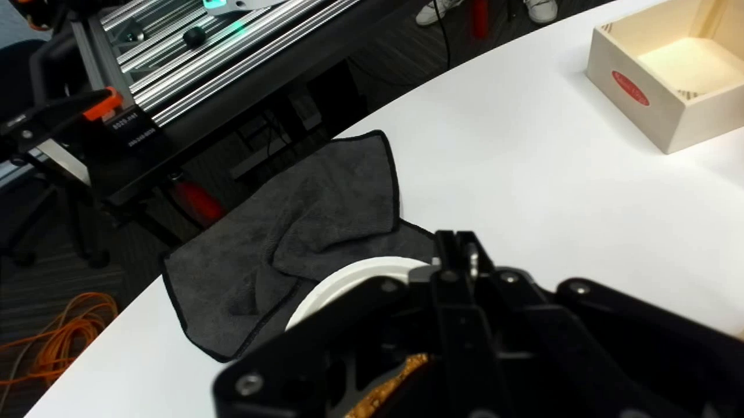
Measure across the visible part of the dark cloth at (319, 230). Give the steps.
Actual size ~ 25.8 cm
Edge pixels: (173, 303), (398, 192)
Size in pixels = sqrt((398 - 173)**2 + (303 - 192)**2) = 251 px
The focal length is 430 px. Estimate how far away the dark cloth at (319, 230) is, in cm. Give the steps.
Distance from the camera = focal length * actual size / size in pixels = 430 * 25.8 / 251 = 44.2 cm
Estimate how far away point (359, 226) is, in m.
0.40
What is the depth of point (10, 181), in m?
2.02
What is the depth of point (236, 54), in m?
0.49
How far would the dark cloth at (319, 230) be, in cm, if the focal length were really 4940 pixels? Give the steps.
Distance from the camera = focal length * actual size / size in pixels = 4940 * 25.8 / 251 = 507.8 cm
